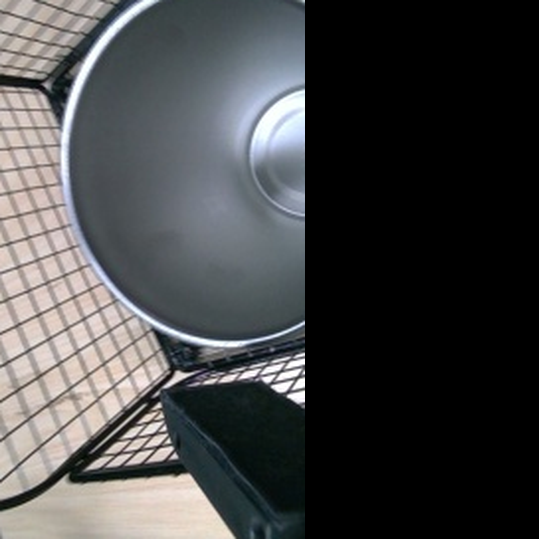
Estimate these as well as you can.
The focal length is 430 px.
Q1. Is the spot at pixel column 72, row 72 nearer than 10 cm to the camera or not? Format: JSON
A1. {"answer": false}

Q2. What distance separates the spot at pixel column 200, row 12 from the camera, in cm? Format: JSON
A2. {"answer_cm": 10.1}

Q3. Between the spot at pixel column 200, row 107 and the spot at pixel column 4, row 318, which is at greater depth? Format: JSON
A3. {"answer": "spot at pixel column 4, row 318"}

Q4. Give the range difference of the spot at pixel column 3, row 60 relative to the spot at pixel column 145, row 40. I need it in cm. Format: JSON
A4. {"answer_cm": 18.0}

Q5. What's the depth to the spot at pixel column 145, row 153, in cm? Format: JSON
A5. {"answer_cm": 13.7}

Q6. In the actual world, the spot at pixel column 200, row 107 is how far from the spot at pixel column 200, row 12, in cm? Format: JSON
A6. {"answer_cm": 3.6}

